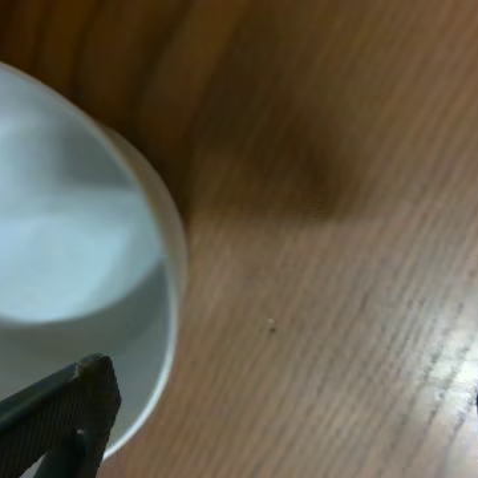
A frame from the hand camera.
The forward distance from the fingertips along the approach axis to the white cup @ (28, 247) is 6.8 cm.
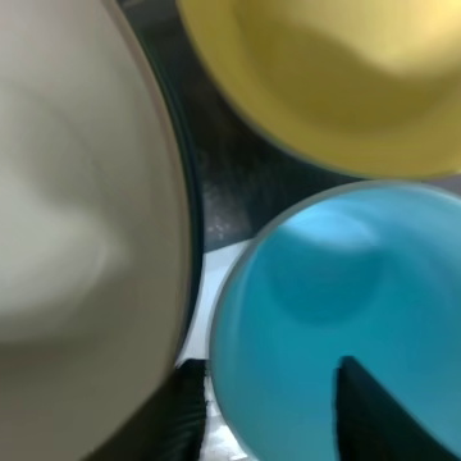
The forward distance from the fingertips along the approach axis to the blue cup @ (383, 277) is 6.7 cm.
